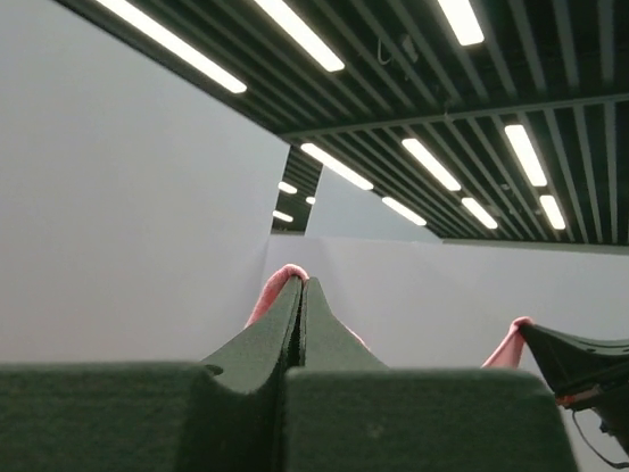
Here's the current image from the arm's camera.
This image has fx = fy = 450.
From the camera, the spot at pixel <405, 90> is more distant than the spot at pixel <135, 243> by 1703 mm.
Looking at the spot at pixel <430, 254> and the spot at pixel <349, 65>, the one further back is the spot at pixel <349, 65>.
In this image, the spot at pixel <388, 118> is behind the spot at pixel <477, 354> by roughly 1969 mm.
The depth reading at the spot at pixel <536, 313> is 906 mm.
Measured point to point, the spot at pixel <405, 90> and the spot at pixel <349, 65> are 411 mm apart.
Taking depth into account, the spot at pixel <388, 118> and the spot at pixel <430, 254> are 2042 mm apart.
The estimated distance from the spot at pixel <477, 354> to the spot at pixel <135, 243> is 760 mm.
